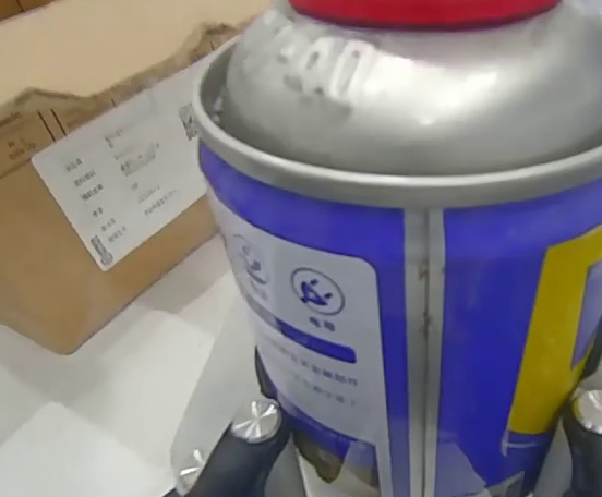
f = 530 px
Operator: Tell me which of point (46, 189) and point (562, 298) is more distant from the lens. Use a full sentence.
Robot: Ranking point (46, 189) and point (562, 298) by depth, the farther comes out as point (46, 189).
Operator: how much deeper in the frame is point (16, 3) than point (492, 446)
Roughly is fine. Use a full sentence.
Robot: From the camera, point (16, 3) is more distant than point (492, 446) by 46 cm.
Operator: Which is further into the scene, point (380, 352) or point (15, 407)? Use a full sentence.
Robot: Comparing how far point (380, 352) and point (15, 407) are from the camera, the farther is point (15, 407).
